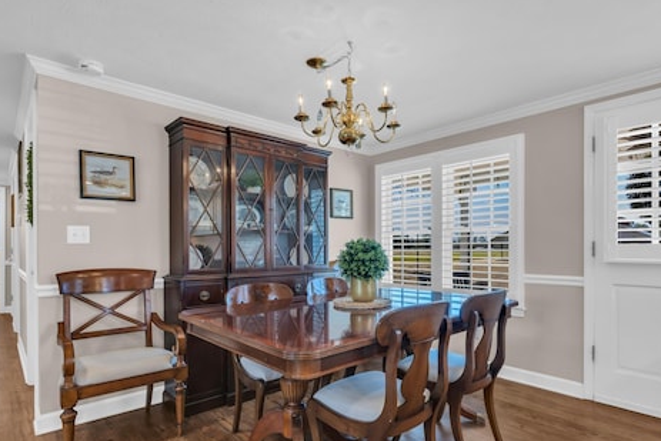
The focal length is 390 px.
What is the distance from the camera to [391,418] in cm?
148

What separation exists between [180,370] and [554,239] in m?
2.92

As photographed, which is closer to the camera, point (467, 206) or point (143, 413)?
point (143, 413)

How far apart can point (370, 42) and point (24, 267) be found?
3864 millimetres

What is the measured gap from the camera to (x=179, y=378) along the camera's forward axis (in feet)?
8.21

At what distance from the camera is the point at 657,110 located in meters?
2.55

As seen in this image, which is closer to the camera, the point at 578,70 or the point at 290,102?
the point at 578,70

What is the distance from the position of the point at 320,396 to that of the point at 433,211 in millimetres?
2624

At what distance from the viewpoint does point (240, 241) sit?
10.6ft

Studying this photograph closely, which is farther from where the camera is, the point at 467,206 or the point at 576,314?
the point at 467,206

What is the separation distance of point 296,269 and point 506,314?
1.89 meters

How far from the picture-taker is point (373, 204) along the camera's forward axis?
466 centimetres

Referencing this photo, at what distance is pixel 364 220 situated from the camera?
467 cm

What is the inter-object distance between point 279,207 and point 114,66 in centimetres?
152

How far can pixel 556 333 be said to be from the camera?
2.98 m

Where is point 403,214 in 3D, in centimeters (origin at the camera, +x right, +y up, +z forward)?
(82, 6, 430)

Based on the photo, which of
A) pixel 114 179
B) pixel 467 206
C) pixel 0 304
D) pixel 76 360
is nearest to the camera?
pixel 76 360

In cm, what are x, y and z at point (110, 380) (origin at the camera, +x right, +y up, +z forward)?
(-126, -93, 231)

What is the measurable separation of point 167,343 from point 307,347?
2.02 m

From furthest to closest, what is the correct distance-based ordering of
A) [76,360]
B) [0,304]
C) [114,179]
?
[0,304]
[114,179]
[76,360]

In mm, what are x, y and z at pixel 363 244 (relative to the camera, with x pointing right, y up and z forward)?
(198, -145, 2261)

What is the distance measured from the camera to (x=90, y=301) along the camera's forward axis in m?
2.72

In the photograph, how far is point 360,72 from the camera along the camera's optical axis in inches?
106
